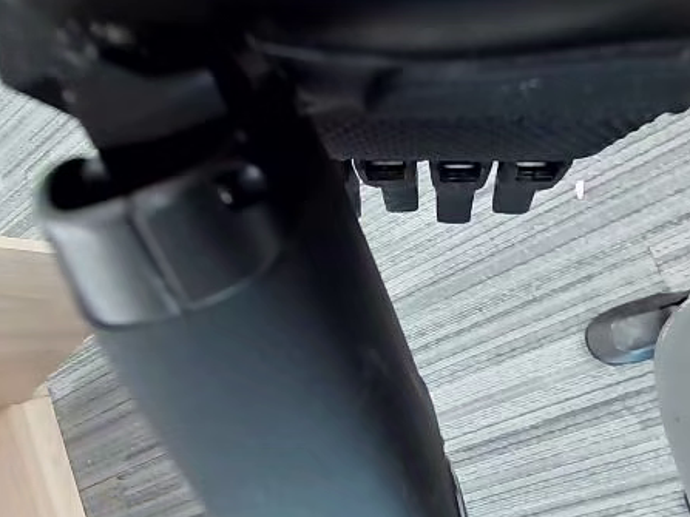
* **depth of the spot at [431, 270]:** 24.6 inches
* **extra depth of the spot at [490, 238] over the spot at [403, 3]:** 21.6 inches
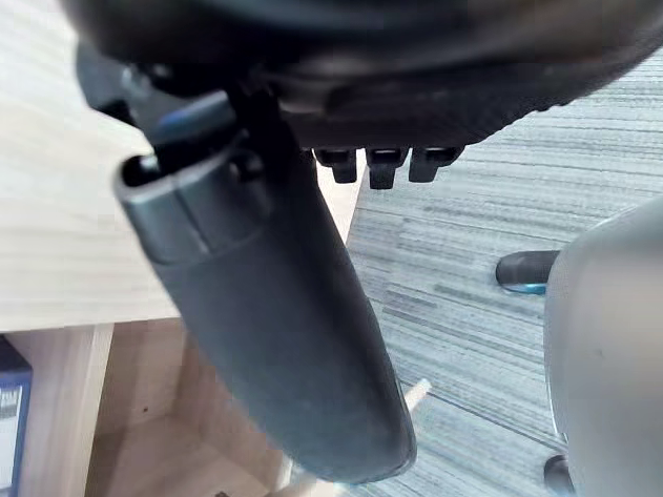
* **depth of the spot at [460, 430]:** 22.0 inches
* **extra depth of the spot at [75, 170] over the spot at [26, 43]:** 1.7 inches
